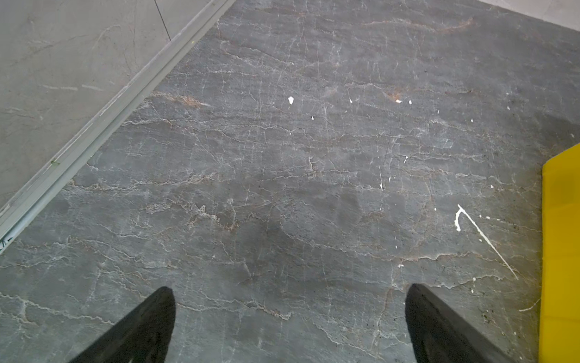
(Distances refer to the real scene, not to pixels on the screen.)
Q1. How far is it from the spot at (112, 236) over to the spot at (354, 221)?
A1. 0.209 meters

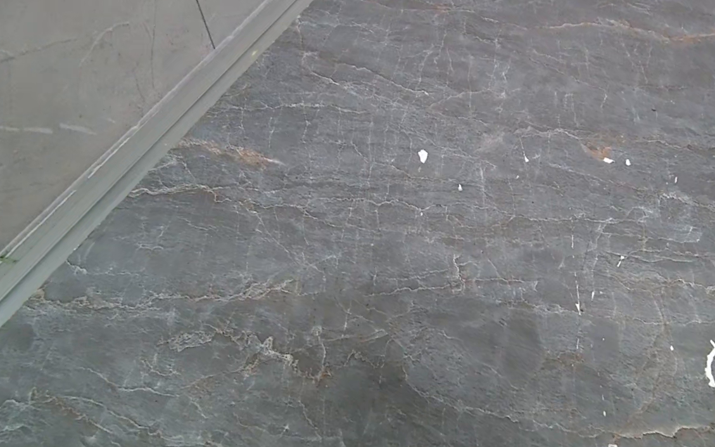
Q2. How far is it from the spot at (699, 279) over to the spot at (553, 355)?
A2. 0.107 meters

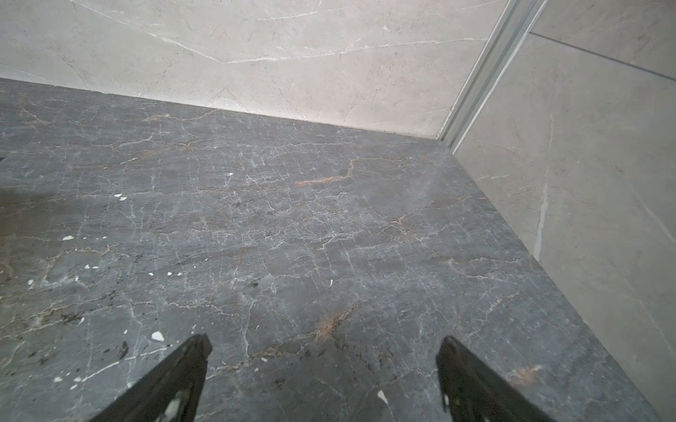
Q3. How far is it from the spot at (84, 33) over to the spot at (537, 267)?
A3. 0.658 meters

